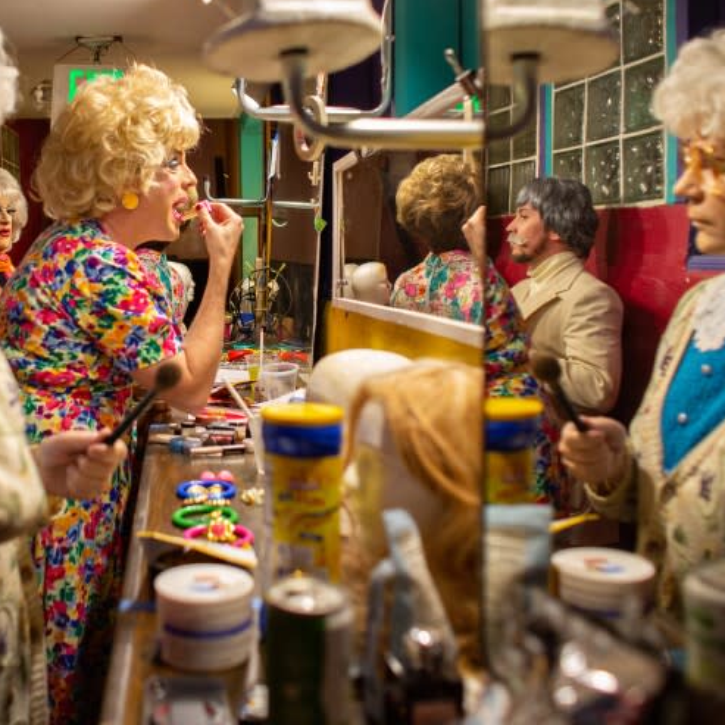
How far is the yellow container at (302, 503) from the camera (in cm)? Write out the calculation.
Endpoints: (302, 402), (302, 572)
Physical size: about 14.8 cm
Size in pixels = 572 - 402 = 170 px
Focal length: about 790 px
Depth = focal length * physical size / size in pixels = 790 * 14.8 / 170 = 68.8 cm
